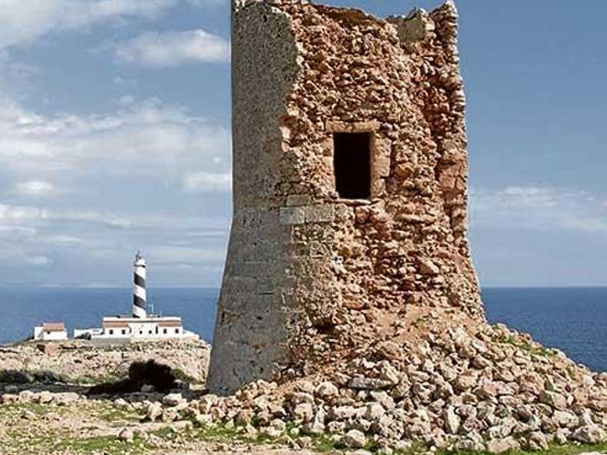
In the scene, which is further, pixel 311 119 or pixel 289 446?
pixel 311 119

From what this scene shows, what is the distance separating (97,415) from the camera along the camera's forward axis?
14.1m

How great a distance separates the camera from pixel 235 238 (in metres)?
16.2

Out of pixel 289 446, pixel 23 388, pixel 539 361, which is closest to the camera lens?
pixel 289 446

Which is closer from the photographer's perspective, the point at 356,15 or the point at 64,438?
the point at 64,438

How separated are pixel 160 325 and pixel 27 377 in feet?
77.8

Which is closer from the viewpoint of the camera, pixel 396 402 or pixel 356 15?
pixel 396 402

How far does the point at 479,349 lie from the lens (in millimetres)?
13869

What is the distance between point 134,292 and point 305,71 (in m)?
31.1

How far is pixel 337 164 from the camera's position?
17.7 metres

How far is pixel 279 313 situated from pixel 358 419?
9.61 feet

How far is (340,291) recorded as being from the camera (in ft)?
47.8

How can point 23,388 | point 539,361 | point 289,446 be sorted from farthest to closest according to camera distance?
point 23,388
point 539,361
point 289,446

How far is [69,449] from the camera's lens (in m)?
11.6

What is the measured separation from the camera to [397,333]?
14292mm

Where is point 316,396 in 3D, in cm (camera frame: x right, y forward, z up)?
(19, 1338, -237)

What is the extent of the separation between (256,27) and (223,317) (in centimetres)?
490

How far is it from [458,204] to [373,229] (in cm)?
177

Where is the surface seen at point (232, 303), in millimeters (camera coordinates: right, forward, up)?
(-1188, 15908, -1273)

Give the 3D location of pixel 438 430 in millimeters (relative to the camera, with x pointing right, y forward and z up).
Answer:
(1694, 12030, -2556)

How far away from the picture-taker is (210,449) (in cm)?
1158

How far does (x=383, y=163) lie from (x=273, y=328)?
3135 millimetres

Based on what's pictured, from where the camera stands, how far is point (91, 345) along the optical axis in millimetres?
39082
